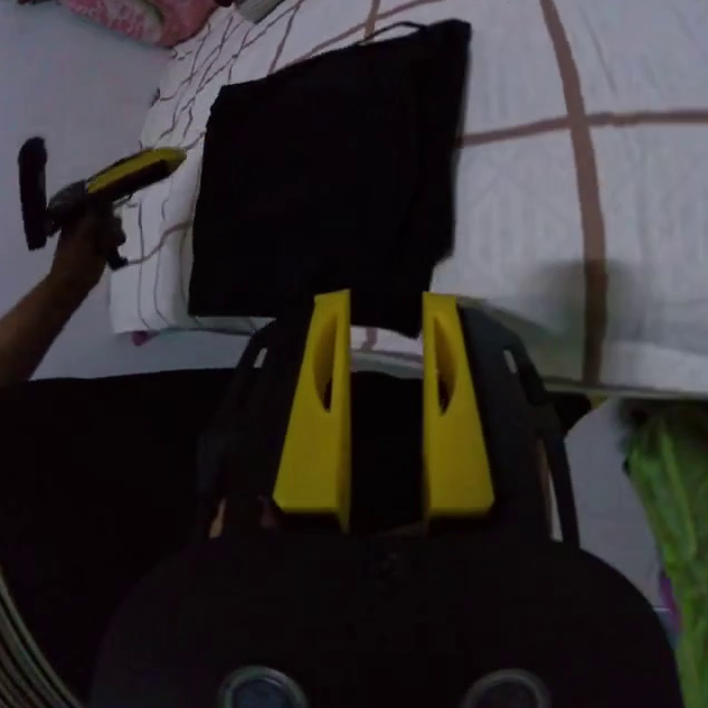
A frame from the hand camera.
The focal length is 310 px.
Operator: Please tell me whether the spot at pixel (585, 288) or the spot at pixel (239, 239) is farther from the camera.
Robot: The spot at pixel (239, 239)
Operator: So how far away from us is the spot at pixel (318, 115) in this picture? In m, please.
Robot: 0.308m
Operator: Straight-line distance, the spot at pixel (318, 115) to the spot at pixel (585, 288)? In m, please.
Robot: 0.343m
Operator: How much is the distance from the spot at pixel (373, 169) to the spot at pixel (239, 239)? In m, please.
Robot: 0.235m
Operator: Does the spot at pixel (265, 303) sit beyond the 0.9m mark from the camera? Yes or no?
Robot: No
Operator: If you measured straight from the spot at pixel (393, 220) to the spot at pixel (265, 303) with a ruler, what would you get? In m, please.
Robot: 0.210m
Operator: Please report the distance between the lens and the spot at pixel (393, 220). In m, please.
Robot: 0.276m
